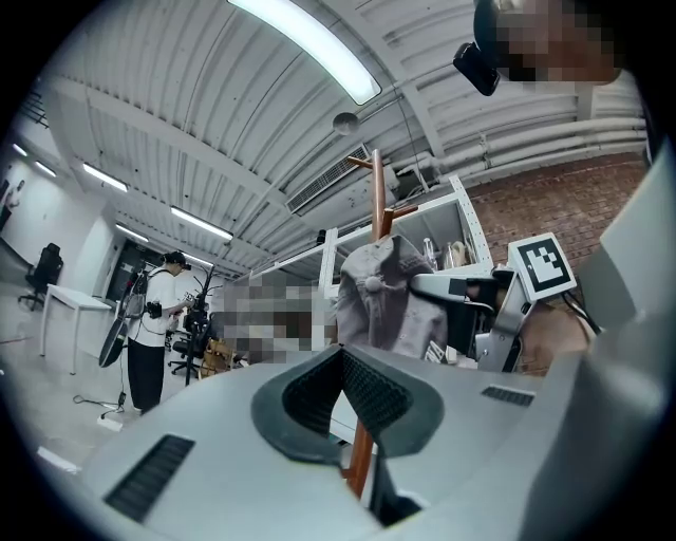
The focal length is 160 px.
Input: Depth to the point at (283, 279), please. Report lengths in feet. Answer in JSON.
Output: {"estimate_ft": 7.4}
Input: how far behind the point at (472, 335), depth-wise, is the point at (270, 179)? Report lengths in feet. Answer in JSON.
Output: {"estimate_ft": 5.6}
Input: Quick check: how far is the point at (283, 215) from the point at (270, 179)? Report lengths in feet. Answer in JSON.
Output: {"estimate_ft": 2.4}
